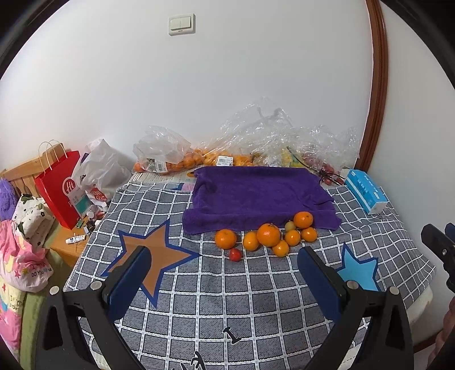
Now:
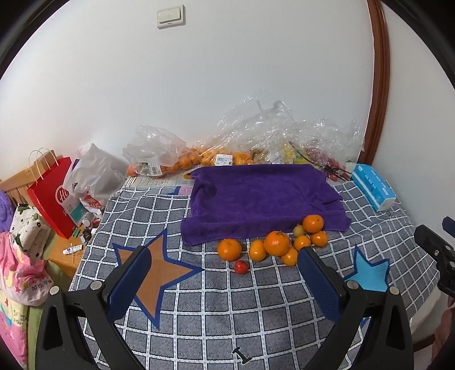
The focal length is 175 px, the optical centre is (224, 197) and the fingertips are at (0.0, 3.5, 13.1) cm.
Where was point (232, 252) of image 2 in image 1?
[227, 241]
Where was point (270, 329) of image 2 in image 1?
[259, 312]
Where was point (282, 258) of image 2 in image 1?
[273, 249]
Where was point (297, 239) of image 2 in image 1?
[288, 233]
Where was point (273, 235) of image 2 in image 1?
[265, 226]
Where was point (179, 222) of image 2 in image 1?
[181, 214]
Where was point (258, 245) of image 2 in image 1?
[252, 236]
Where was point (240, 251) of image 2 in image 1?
[235, 241]
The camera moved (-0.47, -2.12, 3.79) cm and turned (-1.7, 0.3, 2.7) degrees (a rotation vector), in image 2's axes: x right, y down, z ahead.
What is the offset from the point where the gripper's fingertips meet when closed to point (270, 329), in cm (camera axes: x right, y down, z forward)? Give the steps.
Match in image 1: (259, 312)
Lens distortion: too large to triangulate
Depth ≈ 19.5 cm
Right of the camera ≈ 6.6 cm
Down from the camera ≈ 19.0 cm
Offset = (right, down, depth) − fingertips = (6.6, 19.0, 19.5) − (0.0, 3.5, 13.1) = (6.6, 15.5, 6.4) cm
Between the fingers? no
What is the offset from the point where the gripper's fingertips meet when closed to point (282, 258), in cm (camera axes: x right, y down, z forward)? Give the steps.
Match in image 1: (273, 249)
Lens distortion: too large to triangulate
Depth ≈ 27.9 cm
Right of the camera ≈ 10.0 cm
Down from the camera ≈ 10.5 cm
Offset = (right, down, depth) − fingertips = (10.0, 10.5, 27.9) − (0.0, 3.5, 13.1) = (10.0, 7.0, 14.8) cm
Between the fingers? no
